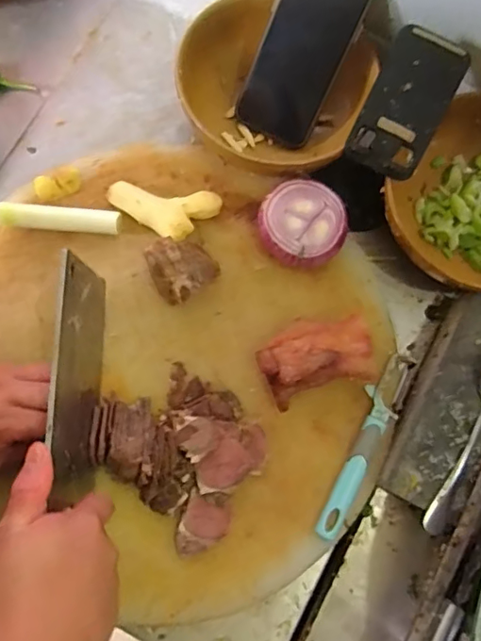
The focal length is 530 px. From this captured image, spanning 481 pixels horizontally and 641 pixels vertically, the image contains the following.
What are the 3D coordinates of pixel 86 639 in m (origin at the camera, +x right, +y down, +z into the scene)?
(-0.092, 0.190, 0.318)

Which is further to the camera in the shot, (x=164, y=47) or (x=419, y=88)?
(x=164, y=47)

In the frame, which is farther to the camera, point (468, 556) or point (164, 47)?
point (164, 47)

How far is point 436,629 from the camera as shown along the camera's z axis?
16.94 inches

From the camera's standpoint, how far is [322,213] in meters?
0.473

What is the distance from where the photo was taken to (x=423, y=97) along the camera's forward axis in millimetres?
444

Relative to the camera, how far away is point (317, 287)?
0.499 meters

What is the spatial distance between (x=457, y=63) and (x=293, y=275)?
0.227 m

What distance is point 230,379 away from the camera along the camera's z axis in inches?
19.19

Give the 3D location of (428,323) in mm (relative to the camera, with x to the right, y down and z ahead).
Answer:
(189, 3, 523)

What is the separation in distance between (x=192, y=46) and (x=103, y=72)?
0.111m

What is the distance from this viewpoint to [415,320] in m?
0.524

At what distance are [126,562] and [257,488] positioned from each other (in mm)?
126

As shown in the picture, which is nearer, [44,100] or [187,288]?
[187,288]

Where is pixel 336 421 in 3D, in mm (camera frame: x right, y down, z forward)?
(88, 93, 482)

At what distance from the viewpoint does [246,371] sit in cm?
48.8

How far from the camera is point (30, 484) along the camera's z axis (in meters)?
0.341

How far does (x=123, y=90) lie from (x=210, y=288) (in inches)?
9.12

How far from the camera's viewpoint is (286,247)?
18.45 inches

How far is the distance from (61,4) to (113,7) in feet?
0.177

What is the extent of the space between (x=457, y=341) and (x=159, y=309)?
0.278m
